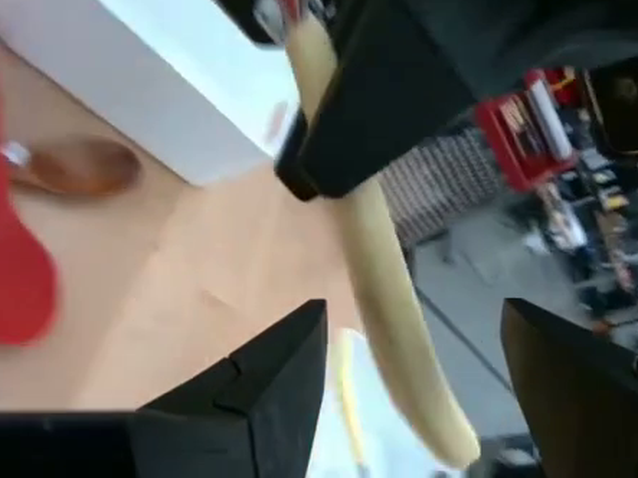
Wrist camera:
Tell me if the point at (293, 379) is beyond 10 cm from the camera.
No.
How much extra distance from the camera does the point at (102, 15) have compared with the point at (373, 53)? Roughly is fine. Tell me briefly.
About 18 cm.
Tell me the distance from the viewpoint to the point at (92, 160). Roughly is fine. Tell me briefly.
Approximately 32 cm.
The point at (622, 429) and the point at (331, 118): which one is nearer to the camera? Tell me briefly.
The point at (622, 429), by the look of it.
Can you estimate how far the point at (92, 160) is from the point at (102, 15)? Roughly is fine. Tell me briefly.
Approximately 9 cm.
